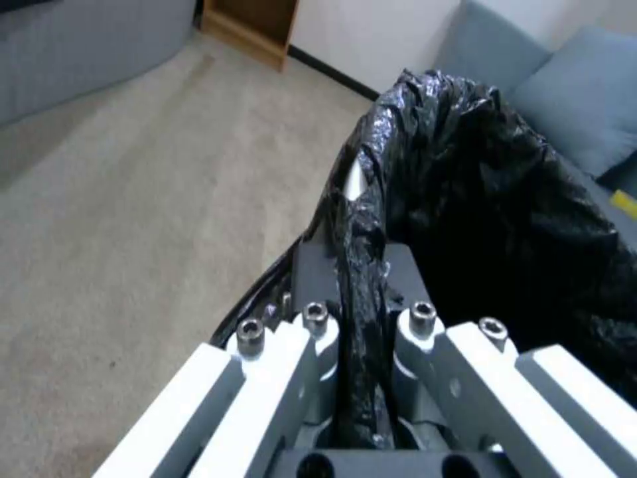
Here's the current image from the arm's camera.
**Question:** How far from the camera would you say the trash bin at (492, 199) is in mm?
**Answer:** 197

**Question:** How much farther off is pixel (91, 30) than pixel (531, 190) in mm?
**Answer:** 549

**Question:** What's the distance from my viewpoint to pixel (594, 339) in mm?
**Answer:** 201

**Question:** Order pixel (47, 267) and pixel (302, 27) by distance to the camera: which is closest?
**Answer:** pixel (47, 267)

